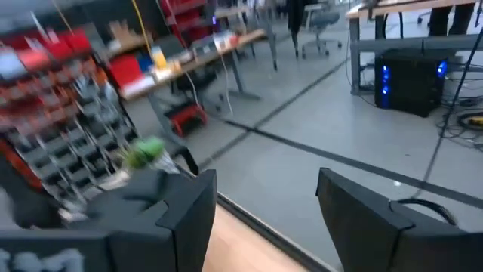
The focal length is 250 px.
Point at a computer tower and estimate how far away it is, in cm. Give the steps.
Pixel: (410, 69)
Edge pixels: (407, 111), (412, 49)
Size in pixels = sqrt((412 - 407)^2 + (111 - 49)^2) = 62 px
True size: about 52.3 cm
Distance = focal length * true size / size in pixels = 250 * 52.3 / 62 = 210.9 cm
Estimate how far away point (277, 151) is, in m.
2.145
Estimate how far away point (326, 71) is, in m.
3.301
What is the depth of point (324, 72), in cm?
327.1
